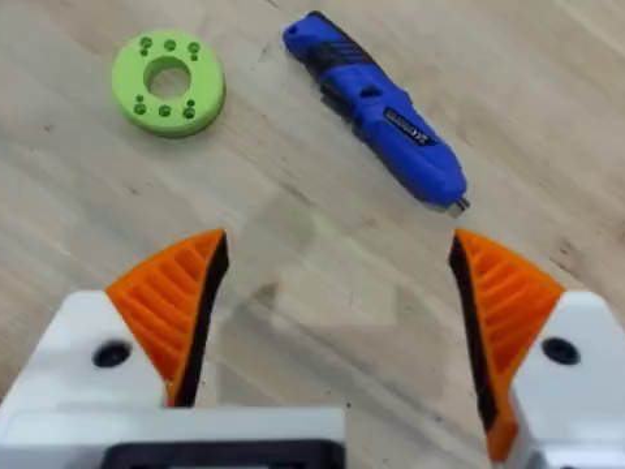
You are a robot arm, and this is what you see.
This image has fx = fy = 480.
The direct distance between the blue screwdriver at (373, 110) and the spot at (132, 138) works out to 8.0 in.
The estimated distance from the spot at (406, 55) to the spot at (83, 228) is 12.7 in.
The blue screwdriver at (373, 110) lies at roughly 15.3 in from the camera.
